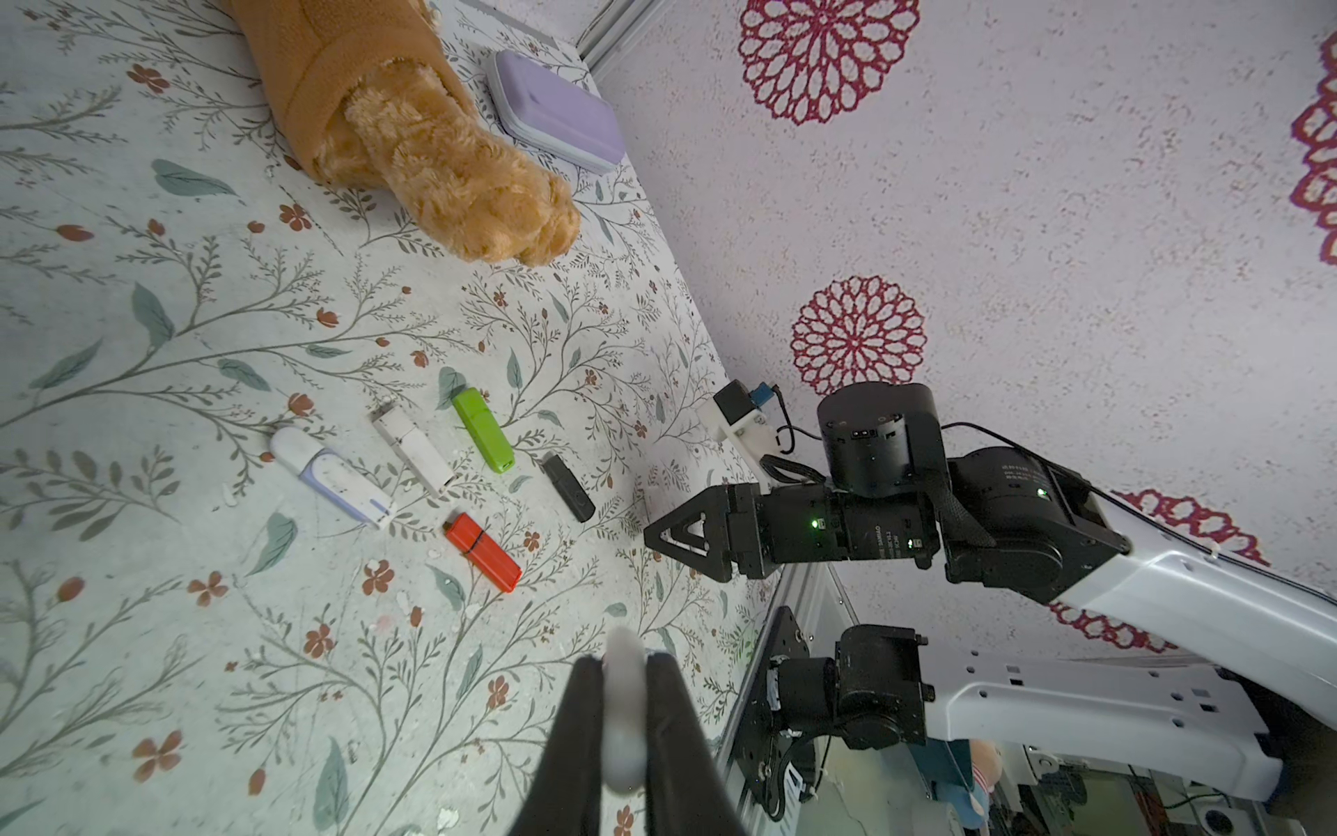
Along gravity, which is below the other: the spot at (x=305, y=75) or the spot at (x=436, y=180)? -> spot at (x=305, y=75)
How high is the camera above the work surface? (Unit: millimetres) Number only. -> 278
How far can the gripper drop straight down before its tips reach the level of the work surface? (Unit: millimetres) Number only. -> 207
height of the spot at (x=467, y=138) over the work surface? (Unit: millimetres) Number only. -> 116
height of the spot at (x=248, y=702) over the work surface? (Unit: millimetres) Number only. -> 0
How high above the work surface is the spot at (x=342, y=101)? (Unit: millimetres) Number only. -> 73
